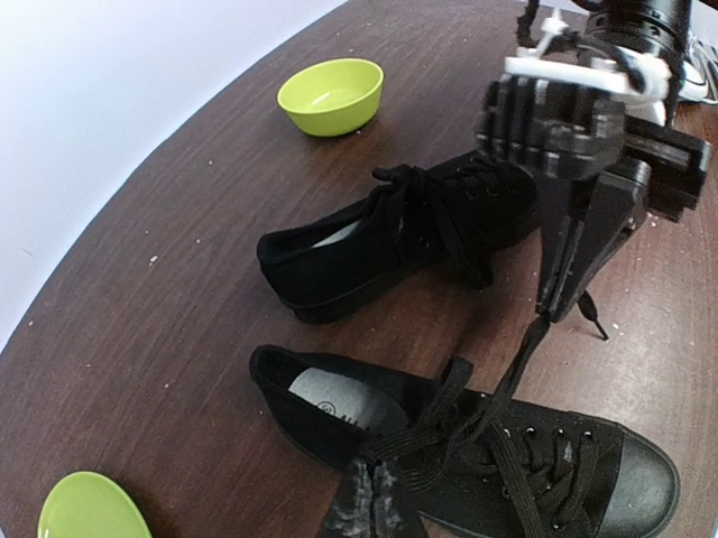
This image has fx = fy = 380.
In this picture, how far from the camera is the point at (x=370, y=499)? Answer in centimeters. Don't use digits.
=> Eight centimetres.
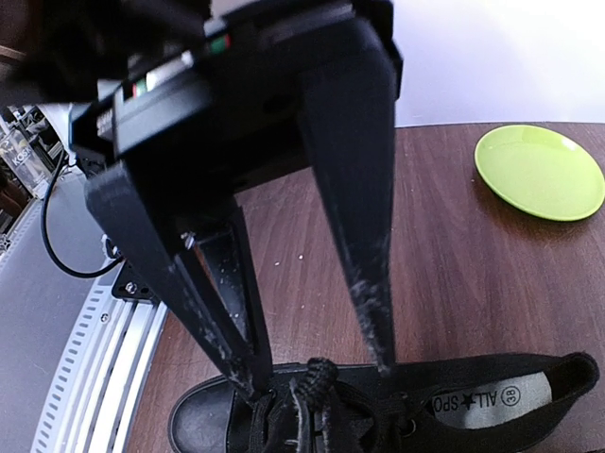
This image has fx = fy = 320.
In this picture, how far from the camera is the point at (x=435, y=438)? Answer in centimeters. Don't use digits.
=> Twelve centimetres.
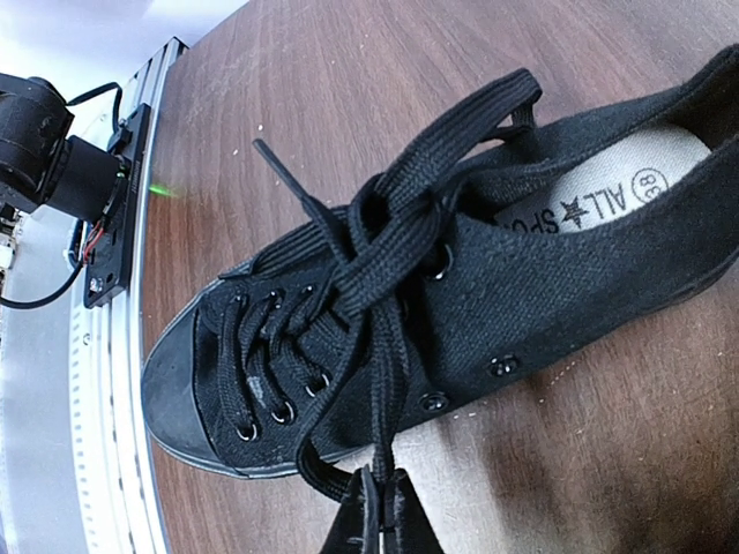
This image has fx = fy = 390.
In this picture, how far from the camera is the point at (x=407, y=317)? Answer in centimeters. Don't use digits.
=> Nine centimetres.
